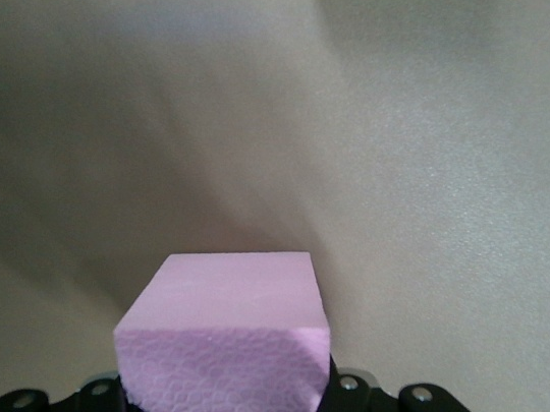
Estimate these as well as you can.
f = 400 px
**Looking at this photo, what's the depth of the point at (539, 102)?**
14.5 centimeters

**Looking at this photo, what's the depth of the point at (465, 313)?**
16.3 centimeters

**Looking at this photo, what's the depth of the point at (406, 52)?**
14.4 centimeters

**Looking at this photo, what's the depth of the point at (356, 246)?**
16.0 centimeters

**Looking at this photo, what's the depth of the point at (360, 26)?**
14.3 centimeters

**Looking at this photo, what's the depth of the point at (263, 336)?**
10.4 centimeters

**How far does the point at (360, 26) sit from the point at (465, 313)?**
12.1 centimeters

